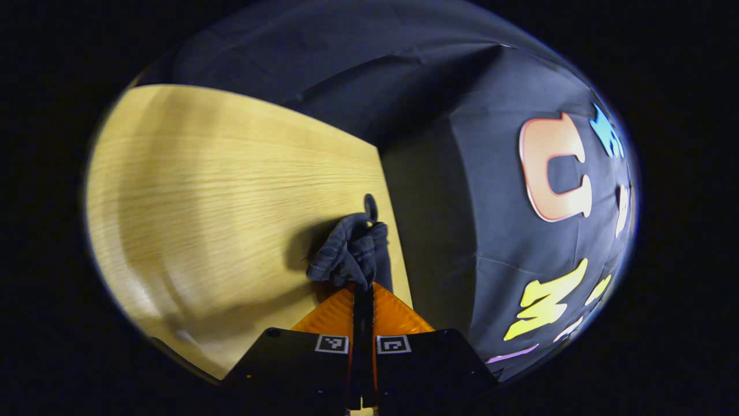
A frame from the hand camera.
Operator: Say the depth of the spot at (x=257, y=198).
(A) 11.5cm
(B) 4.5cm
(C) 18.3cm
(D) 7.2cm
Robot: A
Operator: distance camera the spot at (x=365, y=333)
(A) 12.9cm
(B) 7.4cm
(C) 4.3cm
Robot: B
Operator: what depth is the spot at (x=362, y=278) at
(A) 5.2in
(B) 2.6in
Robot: A
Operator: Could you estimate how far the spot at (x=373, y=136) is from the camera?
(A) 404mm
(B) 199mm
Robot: A
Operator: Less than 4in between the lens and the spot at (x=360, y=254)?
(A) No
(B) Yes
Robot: A
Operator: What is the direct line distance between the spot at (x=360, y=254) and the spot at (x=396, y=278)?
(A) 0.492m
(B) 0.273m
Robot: B
